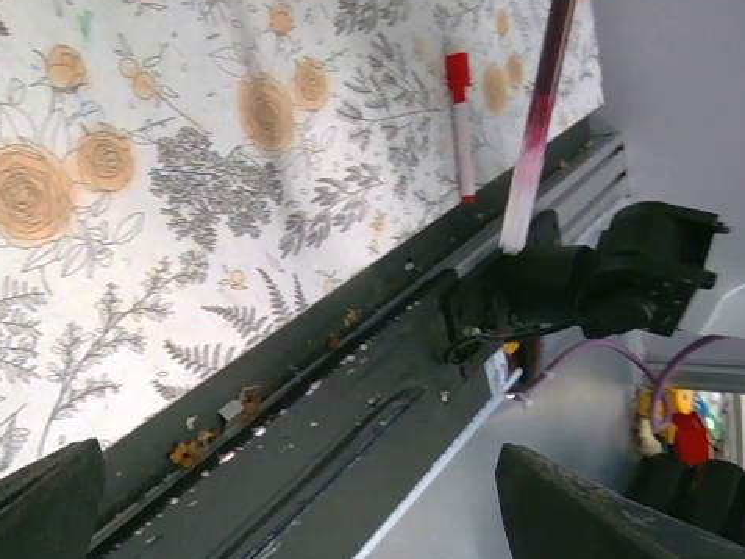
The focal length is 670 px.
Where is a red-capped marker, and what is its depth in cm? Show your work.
Location: (456, 61)
Endpoints: (456, 52), (470, 201)
Size in pixels = √((470 - 456)² + (201 - 52)²) = 150 px
Physical size ≈ 10.5 cm
Distance = focal length · physical size / size in pixels = 670 · 10.5 / 150 = 46.9 cm
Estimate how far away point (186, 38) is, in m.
0.32
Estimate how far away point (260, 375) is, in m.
0.39
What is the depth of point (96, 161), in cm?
29.4
